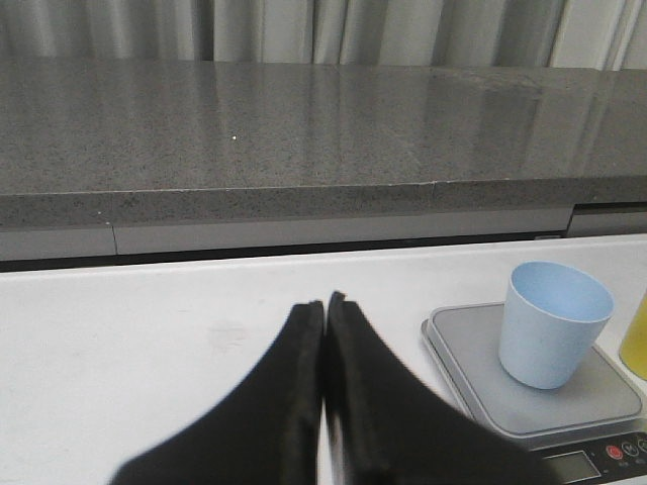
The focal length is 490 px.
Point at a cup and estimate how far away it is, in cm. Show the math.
Position in the image: (573, 297)
Edges: (518, 380), (574, 268)
Size in pixels = sqrt((574 - 518)^2 + (380 - 268)^2) = 125 px
Actual size ≈ 10.1 cm
Depth = focal length * actual size / size in pixels = 490 * 10.1 / 125 = 39.6 cm
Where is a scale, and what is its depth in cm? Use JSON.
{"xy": [584, 426], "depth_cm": 37.3}
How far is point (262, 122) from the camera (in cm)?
74.5
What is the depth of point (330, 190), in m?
0.573
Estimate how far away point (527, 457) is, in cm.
6.1
